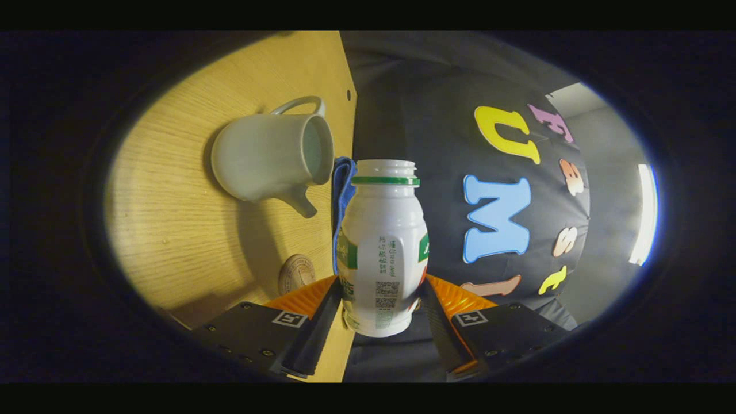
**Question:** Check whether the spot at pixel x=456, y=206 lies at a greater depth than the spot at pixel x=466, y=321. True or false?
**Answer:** True.

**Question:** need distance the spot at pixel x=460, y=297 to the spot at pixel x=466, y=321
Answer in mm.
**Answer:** 32

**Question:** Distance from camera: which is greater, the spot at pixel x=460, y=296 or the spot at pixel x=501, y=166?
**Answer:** spot at pixel x=501, y=166

